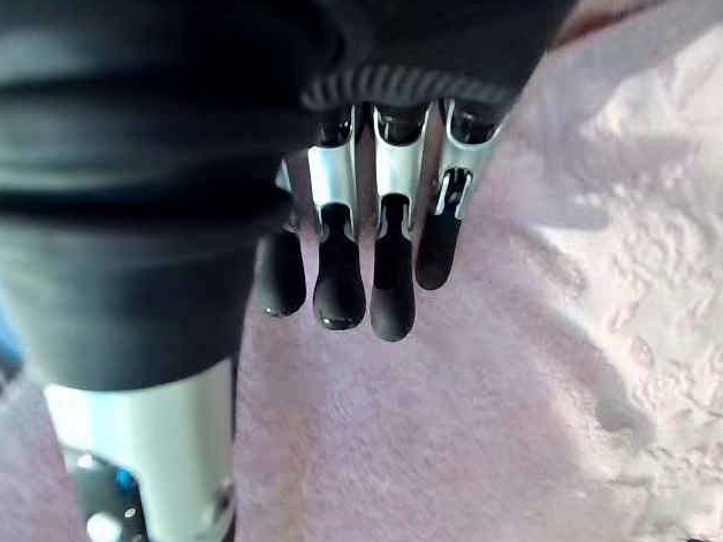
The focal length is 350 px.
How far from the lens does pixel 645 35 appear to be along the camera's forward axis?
0.463ft

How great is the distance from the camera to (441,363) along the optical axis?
0.142 meters

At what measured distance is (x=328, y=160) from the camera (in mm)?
115

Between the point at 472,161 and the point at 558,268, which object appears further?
the point at 558,268

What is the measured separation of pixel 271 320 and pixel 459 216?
8.3 cm

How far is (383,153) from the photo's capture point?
0.404 feet

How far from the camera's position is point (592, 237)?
15.6 cm

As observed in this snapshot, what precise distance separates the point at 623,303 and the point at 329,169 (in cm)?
14.5

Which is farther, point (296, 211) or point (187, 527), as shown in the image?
point (296, 211)

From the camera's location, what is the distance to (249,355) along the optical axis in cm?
13.2

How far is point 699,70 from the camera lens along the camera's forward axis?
0.471 feet

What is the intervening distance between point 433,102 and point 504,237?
68mm

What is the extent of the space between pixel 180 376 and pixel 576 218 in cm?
15.9

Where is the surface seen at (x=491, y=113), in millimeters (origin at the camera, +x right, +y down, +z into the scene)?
(38, -46, 105)

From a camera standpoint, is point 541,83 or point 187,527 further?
point 541,83

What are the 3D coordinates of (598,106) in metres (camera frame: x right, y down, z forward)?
(0.095, -0.066, 0.146)

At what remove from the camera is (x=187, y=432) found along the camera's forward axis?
0.200ft
